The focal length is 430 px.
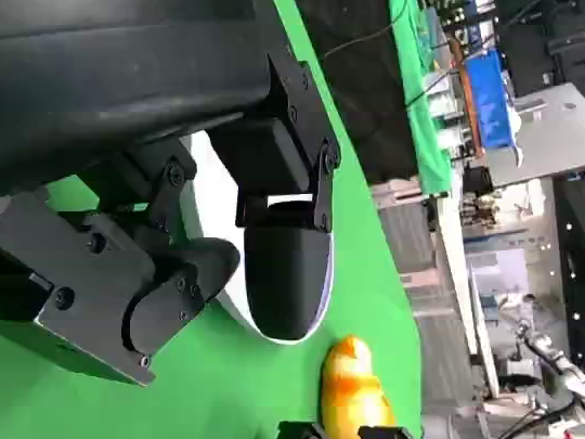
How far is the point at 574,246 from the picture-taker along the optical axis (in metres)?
4.361

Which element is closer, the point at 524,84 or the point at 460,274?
the point at 460,274

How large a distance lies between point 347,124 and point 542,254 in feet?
14.039

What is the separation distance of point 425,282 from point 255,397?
122.4 centimetres

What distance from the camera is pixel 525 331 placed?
7.782 feet

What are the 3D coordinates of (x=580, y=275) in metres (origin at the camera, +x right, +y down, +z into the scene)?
(2.899, 0.571, 4.357)

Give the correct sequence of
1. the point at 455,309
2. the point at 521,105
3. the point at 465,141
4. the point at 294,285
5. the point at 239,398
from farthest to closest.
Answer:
the point at 521,105
the point at 455,309
the point at 465,141
the point at 239,398
the point at 294,285

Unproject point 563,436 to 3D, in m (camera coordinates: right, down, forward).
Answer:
(1.496, 1.201, 2.381)

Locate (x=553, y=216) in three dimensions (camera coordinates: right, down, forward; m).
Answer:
(2.674, -0.033, 4.435)

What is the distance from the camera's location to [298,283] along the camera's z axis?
130 millimetres

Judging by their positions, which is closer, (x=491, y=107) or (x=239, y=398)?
(x=239, y=398)

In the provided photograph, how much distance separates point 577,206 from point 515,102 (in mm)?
3256

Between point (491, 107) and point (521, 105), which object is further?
point (521, 105)

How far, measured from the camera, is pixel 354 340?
0.387 m

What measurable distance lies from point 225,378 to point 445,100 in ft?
3.168

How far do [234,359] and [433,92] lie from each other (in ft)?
3.105

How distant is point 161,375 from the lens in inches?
7.96

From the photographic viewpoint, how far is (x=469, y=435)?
262.5 centimetres

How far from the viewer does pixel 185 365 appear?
21.9 cm

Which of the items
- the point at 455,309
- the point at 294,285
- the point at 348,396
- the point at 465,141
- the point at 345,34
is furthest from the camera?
the point at 455,309

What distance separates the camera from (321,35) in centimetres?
95.6

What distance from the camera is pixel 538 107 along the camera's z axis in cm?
160.4

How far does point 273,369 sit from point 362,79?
0.842m
